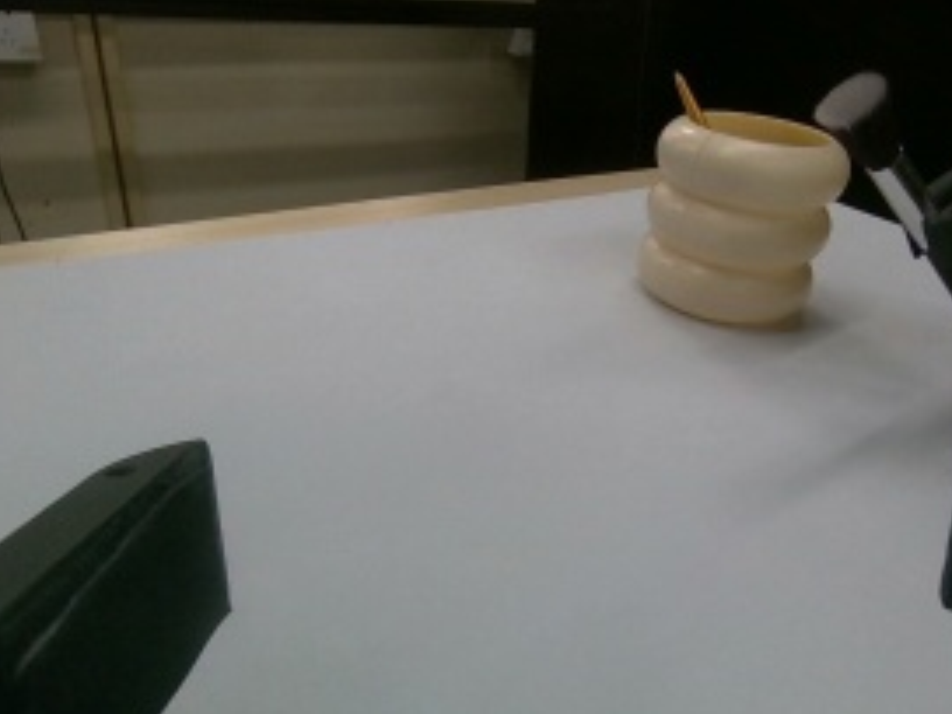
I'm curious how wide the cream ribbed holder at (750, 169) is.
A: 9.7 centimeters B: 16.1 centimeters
A: 9.7 centimeters
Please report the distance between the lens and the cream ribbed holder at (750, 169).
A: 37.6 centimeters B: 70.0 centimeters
A: 37.6 centimeters
